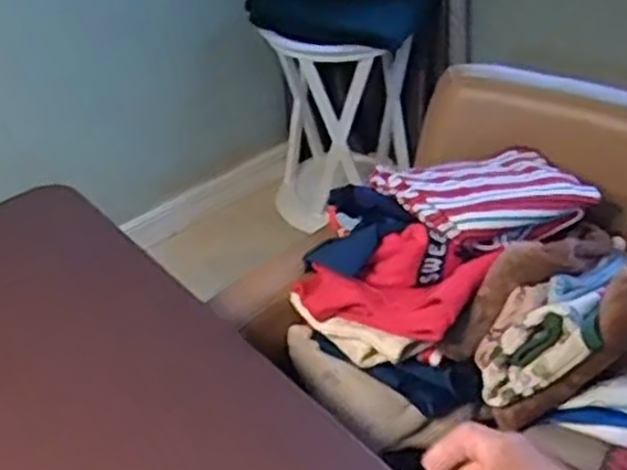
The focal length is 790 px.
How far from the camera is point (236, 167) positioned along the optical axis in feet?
7.387

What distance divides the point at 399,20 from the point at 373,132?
336 mm

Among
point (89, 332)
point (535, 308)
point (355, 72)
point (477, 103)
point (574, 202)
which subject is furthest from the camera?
point (355, 72)

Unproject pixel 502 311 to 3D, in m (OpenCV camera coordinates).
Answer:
(0.215, 0.087, 0.913)

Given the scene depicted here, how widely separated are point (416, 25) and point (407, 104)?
22.4cm

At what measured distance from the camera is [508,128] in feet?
3.667

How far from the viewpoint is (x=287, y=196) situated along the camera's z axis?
229.4 cm

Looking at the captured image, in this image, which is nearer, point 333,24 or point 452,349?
point 452,349

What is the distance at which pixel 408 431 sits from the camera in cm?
94.4

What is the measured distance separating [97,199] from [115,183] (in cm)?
6.3

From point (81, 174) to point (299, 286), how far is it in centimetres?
123.1

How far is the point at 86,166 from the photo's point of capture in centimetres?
208.1

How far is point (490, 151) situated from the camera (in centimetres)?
114.3

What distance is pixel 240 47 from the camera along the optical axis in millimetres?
2131

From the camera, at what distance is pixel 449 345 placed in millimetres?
961

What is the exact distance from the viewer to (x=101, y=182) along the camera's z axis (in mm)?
2106

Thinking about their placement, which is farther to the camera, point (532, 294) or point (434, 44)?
point (434, 44)

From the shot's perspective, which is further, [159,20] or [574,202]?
[159,20]

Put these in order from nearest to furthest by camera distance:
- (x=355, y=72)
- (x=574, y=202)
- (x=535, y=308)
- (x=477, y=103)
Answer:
(x=535, y=308), (x=574, y=202), (x=477, y=103), (x=355, y=72)

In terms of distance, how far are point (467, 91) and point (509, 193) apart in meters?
0.211

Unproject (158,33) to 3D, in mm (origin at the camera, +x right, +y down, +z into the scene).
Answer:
(-407, -529, 2069)

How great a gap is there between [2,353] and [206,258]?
1.533 metres

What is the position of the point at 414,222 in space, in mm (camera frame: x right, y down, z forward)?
(120, -15, 954)
